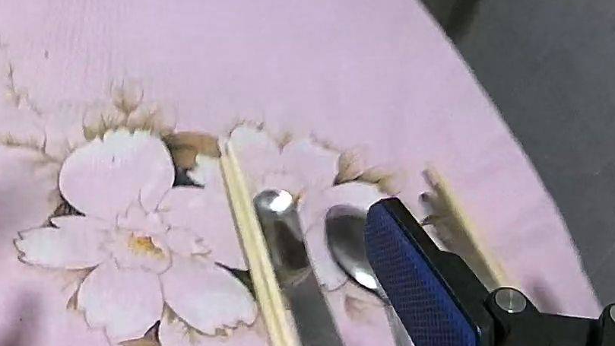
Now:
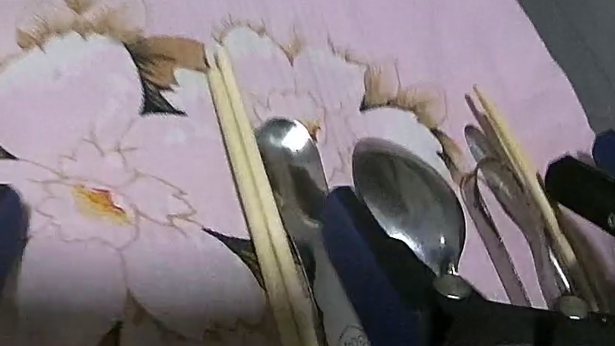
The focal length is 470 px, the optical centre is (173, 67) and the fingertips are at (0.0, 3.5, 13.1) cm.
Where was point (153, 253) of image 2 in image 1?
[181, 277]
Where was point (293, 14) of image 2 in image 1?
[285, 114]
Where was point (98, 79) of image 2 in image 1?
[142, 162]
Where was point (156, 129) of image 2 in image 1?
[183, 197]
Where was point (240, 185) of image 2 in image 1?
[241, 235]
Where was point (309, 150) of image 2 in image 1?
[290, 210]
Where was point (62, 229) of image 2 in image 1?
[119, 261]
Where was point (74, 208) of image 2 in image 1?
[126, 248]
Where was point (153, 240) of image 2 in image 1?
[181, 269]
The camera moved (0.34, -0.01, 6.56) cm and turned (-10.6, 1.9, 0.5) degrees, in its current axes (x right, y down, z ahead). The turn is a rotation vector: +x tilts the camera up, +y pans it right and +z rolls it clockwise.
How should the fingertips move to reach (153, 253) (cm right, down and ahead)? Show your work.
In image 1: (181, 277)
Lens distortion: too large to triangulate
Estimated depth ≈ 11.9 cm
Right of the camera ≈ -0.5 cm
Down from the camera ≈ 5.0 cm
Offset = (right, down, depth) - fingertips = (-0.5, 5.0, 11.9) - (0.0, 3.5, 13.1) = (-0.5, 1.5, -1.2) cm
Between the fingers? maybe
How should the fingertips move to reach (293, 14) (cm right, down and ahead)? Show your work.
In image 1: (285, 114)
Lens distortion: small
Without the rotation = (285, 114) rotated by (10.6, -1.9, -0.5) degrees = (269, 26)
Shift in x = 269 - 293 = -24 px
Pixels from centre = 269 - 173 = 96 px
Depth = (focal length × move right - pixels from centre × move ahead) / shift = (470 × 0.34 - 96 × 6.56) / (-24) = (159.8 - 629.76) / (-24) = -469.96 / (-24) = 19.6 cm
Right of the camera = (x - centre x) × depth / focal length = (293 - 173) × 19.6 / 470 = 5.0 cm
Down from the camera = (y - centre y) × depth / focal length = (14 - 67) × 19.6 / 470 = -2.2 cm
Offset = (right, down, depth) - fingertips = (5.0, -2.2, 19.6) - (0.0, 3.5, 13.1) = (5.0, -5.7, 6.5) cm
Between the fingers? no
